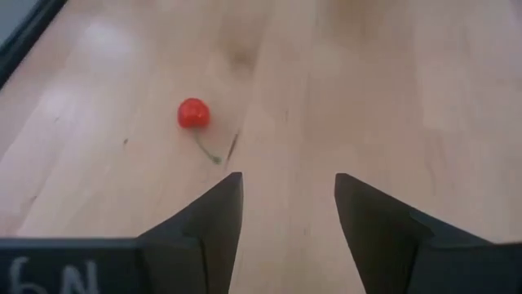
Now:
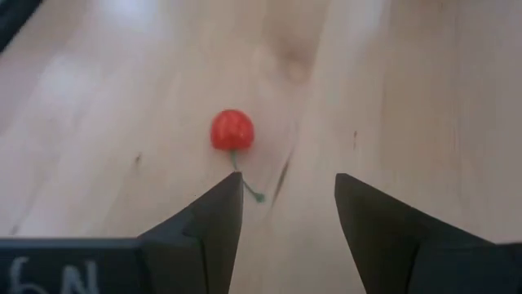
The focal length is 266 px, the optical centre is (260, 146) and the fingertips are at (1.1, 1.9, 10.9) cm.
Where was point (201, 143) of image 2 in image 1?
[170, 125]
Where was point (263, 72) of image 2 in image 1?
[217, 72]
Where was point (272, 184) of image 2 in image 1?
[226, 151]
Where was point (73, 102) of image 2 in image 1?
[71, 107]
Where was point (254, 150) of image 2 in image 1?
[211, 128]
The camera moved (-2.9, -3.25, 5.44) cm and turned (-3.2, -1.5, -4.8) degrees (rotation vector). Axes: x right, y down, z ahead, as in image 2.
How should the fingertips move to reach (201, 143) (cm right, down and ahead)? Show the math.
In image 1: (170, 125)
Lens distortion: small
With the camera's turn undone = (170, 125) rotated by (3.2, 1.5, 4.8) degrees = (180, 103)
Parallax in y = 103 − 143 = -40 px
Pixels from centre = 103 − 146 = -43 px
Depth = (focal length × move down − pixels from centre × move ahead) ÷ parallax = (266 × (-3.25) − (-43) × 5.44) ÷ (-40) = (-864.5 − (-233.92)) ÷ (-40) = -630.58 ÷ (-40) = 15.8 cm
Right of the camera = (x − centre x) × depth ÷ focal length = (201 − 260) × 15.8 ÷ 266 = -3.5 cm
Down from the camera = (y − centre y) × depth ÷ focal length = (143 − 146) × 15.8 ÷ 266 = -0.2 cm
From the fingertips = (right, down, depth) − fingertips = (-3.5, -0.2, 15.8) − (1.1, 1.9, 10.9) = (-4.6, -2.1, 4.9) cm
Between the fingers? no
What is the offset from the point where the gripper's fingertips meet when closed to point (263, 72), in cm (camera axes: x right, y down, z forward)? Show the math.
In image 1: (217, 72)
Lens distortion: small
With the camera's turn undone = (217, 72) rotated by (3.2, 1.5, 4.8) degrees = (230, 53)
Parallax in x = 230 − 263 = -33 px
Pixels from centre = 230 − 260 = -30 px
Depth = (focal length × move right − pixels from centre × move ahead) ÷ parallax = (266 × (-2.9) − (-30) × 5.44) ÷ (-33) = (-771.4 − (-163.2)) ÷ (-33) = -608.2 ÷ (-33) = 18.4 cm
Right of the camera = (x − centre x) × depth ÷ focal length = (263 − 260) × 18.4 ÷ 266 = 0.2 cm
Down from the camera = (y − centre y) × depth ÷ focal length = (72 − 146) × 18.4 ÷ 266 = -5.1 cm
From the fingertips = (right, down, depth) − fingertips = (0.2, -5.1, 18.4) − (1.1, 1.9, 10.9) = (-0.9, -7.0, 7.5) cm
Between the fingers? no
